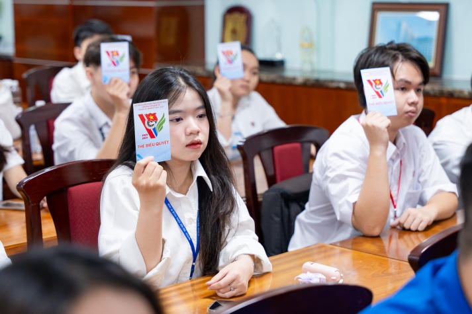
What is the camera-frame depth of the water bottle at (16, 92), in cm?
488.3
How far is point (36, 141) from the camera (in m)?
3.549
